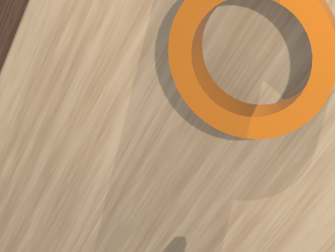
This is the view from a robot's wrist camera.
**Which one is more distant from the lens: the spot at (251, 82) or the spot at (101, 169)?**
the spot at (101, 169)

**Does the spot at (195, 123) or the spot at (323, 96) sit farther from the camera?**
the spot at (195, 123)

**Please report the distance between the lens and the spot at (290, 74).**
about 341mm

